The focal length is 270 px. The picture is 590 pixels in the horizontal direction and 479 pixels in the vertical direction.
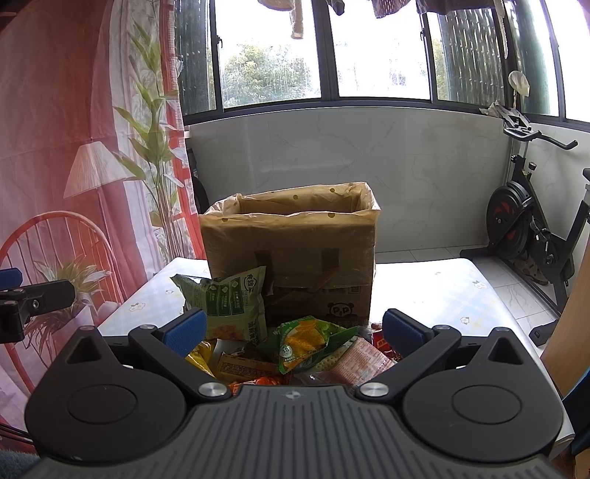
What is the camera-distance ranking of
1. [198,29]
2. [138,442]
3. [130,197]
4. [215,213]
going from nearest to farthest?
[138,442], [215,213], [130,197], [198,29]

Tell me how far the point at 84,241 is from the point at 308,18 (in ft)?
5.979

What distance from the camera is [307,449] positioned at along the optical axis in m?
0.039

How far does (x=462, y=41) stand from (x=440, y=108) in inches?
27.37

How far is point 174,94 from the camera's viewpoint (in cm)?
87.2

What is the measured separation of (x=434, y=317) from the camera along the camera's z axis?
19.27 inches

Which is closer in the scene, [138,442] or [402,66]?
[138,442]

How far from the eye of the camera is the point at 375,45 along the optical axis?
1.433m

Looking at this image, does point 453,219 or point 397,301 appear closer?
point 397,301

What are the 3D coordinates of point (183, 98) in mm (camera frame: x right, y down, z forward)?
(-793, -1048, 1670)

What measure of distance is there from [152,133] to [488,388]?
38.74 inches

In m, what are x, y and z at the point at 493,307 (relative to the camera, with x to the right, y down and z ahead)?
(0.442, 0.140, 0.478)

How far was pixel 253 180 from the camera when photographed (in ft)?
5.624

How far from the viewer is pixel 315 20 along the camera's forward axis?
1378 mm

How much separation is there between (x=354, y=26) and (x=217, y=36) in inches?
36.48

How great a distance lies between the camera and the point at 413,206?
5.686 ft

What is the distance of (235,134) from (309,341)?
1.525 m

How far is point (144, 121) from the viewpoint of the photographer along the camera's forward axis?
0.732 meters

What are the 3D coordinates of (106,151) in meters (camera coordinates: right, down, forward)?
(-0.506, -0.249, 0.589)

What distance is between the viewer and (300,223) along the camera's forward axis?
0.426 metres

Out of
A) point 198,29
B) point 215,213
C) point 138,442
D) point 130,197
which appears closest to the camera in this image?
point 138,442

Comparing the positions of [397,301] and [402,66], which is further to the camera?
[402,66]

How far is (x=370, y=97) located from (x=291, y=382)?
1763 mm
